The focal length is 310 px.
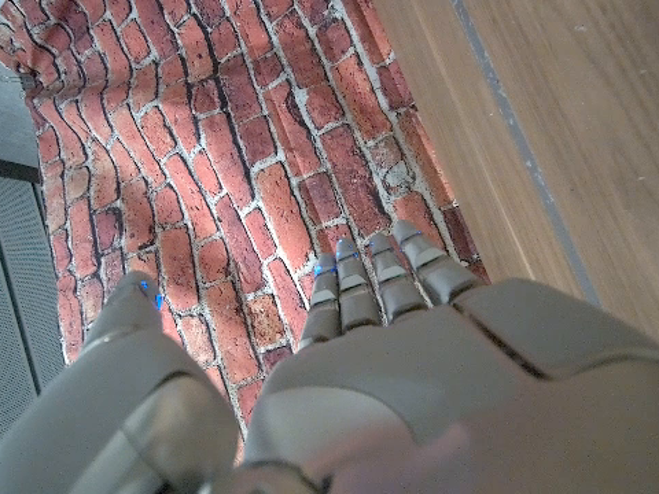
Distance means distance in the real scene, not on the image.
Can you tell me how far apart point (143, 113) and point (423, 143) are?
1.908 feet

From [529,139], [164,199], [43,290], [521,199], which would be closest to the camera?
[529,139]

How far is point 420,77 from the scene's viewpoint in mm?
478

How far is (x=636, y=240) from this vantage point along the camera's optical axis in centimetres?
20.1

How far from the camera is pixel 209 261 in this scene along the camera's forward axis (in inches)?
24.14

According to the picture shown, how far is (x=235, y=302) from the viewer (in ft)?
1.910

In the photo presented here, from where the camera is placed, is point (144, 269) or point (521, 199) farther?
point (144, 269)

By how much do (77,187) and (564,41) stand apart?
0.906 meters

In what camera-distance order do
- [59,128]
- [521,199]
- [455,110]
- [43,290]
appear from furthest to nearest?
1. [43,290]
2. [59,128]
3. [455,110]
4. [521,199]

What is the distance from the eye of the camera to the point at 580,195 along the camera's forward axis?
0.769 ft

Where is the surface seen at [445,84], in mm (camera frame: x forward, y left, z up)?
(397, -143, 186)

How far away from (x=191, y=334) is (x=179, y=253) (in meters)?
0.157

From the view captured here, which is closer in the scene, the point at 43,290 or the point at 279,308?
the point at 279,308

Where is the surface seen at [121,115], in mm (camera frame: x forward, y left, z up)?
(659, 466, 268)

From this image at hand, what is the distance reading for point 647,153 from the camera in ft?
0.563

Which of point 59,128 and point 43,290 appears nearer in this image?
point 59,128

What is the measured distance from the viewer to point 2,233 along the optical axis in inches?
45.59

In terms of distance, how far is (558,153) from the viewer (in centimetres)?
24.0

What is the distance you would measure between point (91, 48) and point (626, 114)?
3.528 feet

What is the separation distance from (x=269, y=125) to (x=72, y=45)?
0.687 metres

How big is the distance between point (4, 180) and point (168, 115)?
1233 mm

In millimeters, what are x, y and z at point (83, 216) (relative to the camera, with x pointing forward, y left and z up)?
(668, 568, 65)

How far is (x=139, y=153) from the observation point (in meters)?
0.669
